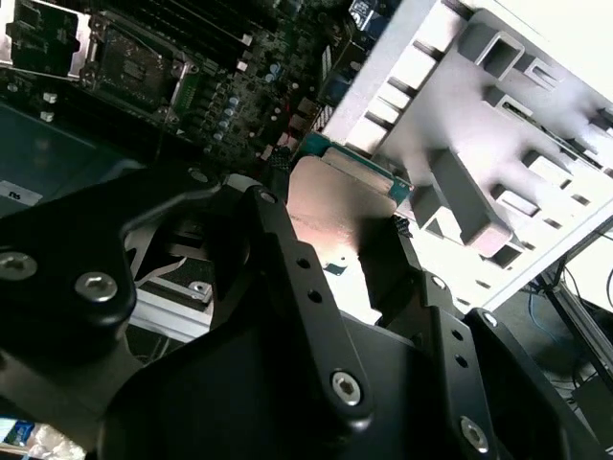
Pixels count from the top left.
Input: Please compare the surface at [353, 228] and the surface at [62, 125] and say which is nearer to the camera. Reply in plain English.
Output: For the surface at [353, 228] versus the surface at [62, 125], closer to the camera is the surface at [353, 228].
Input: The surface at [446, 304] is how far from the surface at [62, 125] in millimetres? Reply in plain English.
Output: Measured point to point, the surface at [62, 125] and the surface at [446, 304] are 408 millimetres apart.
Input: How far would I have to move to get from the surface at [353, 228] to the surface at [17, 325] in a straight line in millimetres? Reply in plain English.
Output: A straight line from the surface at [353, 228] to the surface at [17, 325] would be 112 millimetres long.
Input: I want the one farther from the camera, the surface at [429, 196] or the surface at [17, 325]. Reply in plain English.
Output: Of the surface at [429, 196] and the surface at [17, 325], the camera is farther from the surface at [429, 196].
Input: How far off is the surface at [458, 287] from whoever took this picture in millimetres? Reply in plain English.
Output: The distance from the camera to the surface at [458, 287] is 530 millimetres.
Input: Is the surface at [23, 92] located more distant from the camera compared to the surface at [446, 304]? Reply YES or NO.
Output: YES
